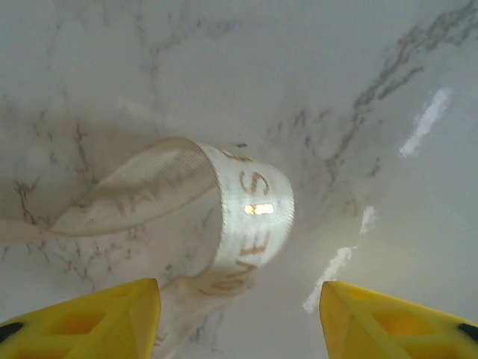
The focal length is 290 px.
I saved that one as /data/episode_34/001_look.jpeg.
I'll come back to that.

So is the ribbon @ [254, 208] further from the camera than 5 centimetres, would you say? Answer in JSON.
{"result": true}
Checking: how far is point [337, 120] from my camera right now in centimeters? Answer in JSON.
{"result_cm": 8.5}
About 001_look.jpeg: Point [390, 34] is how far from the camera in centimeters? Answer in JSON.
{"result_cm": 7.5}
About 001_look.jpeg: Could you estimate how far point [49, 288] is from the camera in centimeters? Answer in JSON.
{"result_cm": 12.5}
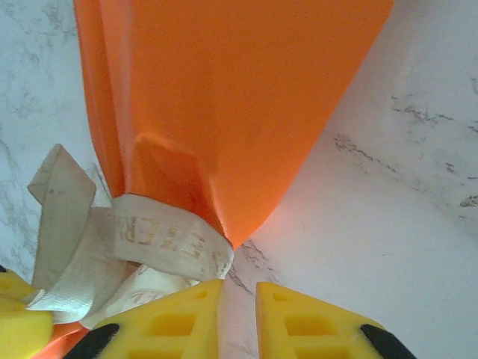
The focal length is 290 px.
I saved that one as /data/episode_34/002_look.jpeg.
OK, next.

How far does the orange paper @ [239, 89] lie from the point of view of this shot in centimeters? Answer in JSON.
{"result_cm": 10.1}
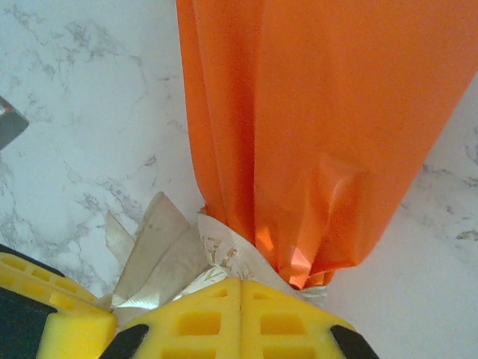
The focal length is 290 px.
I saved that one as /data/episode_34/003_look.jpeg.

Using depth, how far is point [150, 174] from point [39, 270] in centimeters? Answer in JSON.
{"result_cm": 12.2}
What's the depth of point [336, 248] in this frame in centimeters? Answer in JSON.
{"result_cm": 16.2}
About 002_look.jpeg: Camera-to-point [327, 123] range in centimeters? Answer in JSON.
{"result_cm": 14.3}
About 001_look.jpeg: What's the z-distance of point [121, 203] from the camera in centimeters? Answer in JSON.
{"result_cm": 10.4}
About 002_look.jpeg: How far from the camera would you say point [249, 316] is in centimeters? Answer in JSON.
{"result_cm": 17.2}
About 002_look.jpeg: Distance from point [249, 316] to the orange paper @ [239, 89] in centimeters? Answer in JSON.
{"result_cm": 13.1}
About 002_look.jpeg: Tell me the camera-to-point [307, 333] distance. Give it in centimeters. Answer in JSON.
{"result_cm": 7.3}
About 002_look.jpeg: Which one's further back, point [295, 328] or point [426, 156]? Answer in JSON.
{"result": "point [426, 156]"}
